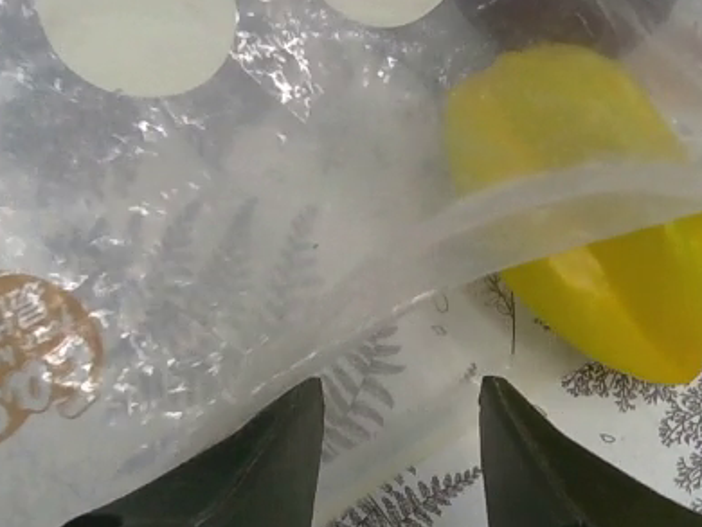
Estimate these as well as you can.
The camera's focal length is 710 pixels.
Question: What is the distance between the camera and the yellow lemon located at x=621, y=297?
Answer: 17.3 cm.

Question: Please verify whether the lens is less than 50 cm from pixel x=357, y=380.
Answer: Yes.

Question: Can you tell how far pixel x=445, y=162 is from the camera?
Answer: 19.4 cm.

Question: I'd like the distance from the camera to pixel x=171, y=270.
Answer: 21.9 cm.

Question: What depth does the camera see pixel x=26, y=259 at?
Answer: 22.9 cm.

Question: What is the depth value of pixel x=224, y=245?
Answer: 21.8 cm.

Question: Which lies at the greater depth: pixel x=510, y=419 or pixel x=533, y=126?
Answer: Pixel x=533, y=126.

